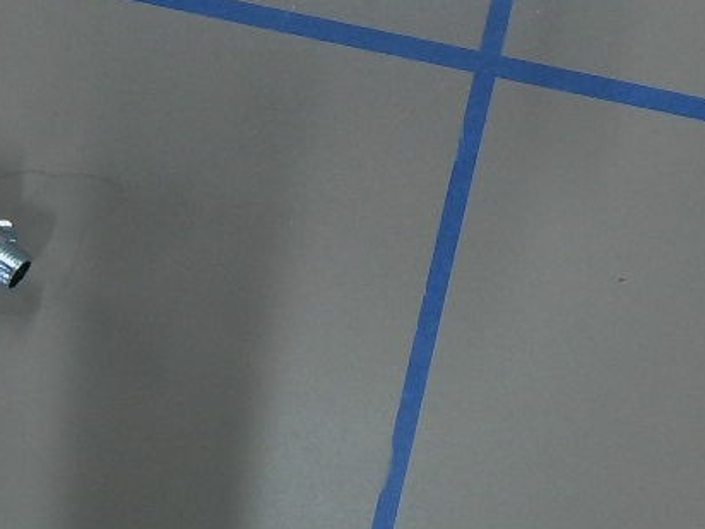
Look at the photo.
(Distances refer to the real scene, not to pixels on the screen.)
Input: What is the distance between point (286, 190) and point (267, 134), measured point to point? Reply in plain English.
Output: Looks like 1.1 inches.
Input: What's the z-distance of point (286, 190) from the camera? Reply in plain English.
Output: Close to 14.6 inches.
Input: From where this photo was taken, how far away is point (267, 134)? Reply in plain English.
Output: That's 14.6 inches.
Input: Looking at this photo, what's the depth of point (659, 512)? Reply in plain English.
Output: Roughly 15.0 inches.
